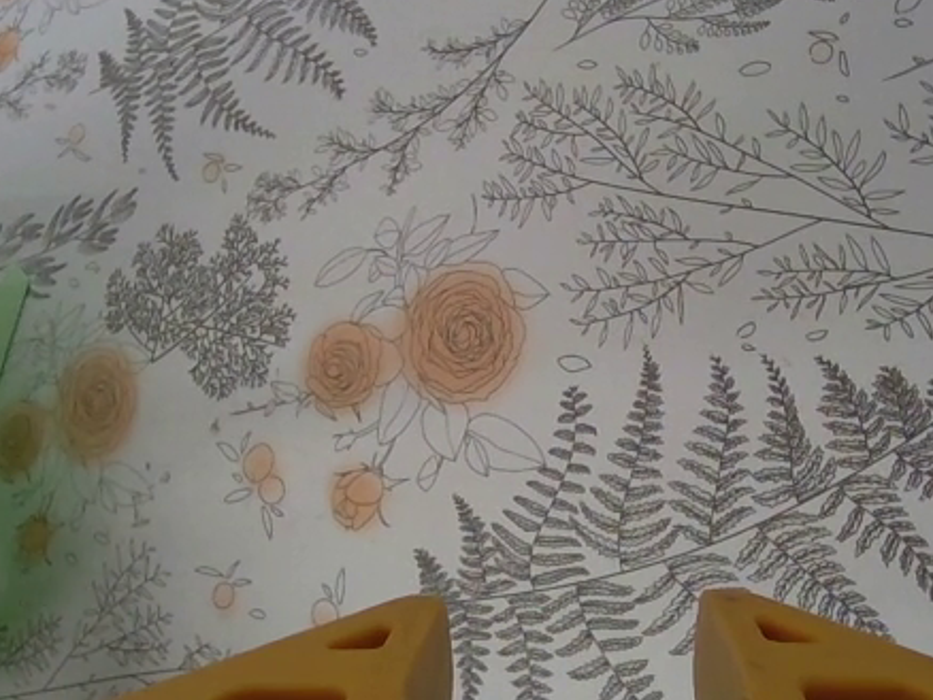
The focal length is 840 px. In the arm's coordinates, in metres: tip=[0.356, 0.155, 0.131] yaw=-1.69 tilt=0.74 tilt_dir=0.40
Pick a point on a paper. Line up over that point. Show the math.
Paper: pixel (563, 228)
Spot straight below the gripper: (775, 553)
Error right in the picture ≈ -0.054 m
Error up in the picture ≈ 0.085 m
Picture right, in the arm's axes = (cos(yaw), sin(yaw)) = (cos(-1.69), sin(-1.69)) = (-0.119, -0.993)
Picture up, in the arm's axes = (-sin(yaw), cos(yaw)) = (0.993, -0.119)
Move = error right * picture right + error up * picture up = -0.054 * (-0.119, -0.993) + 0.085 * (0.993, -0.119) = (0.091, 0.044) m
Goal = tip + move = (0.356, 0.155) + (0.091, 0.044) = (0.447, 0.199) m
Distance to move = sqrt(0.091^2 + 0.044^2) = 0.101 m
Lined up before the move (within 0.02 m)? 0.101 >= 0.02, so no
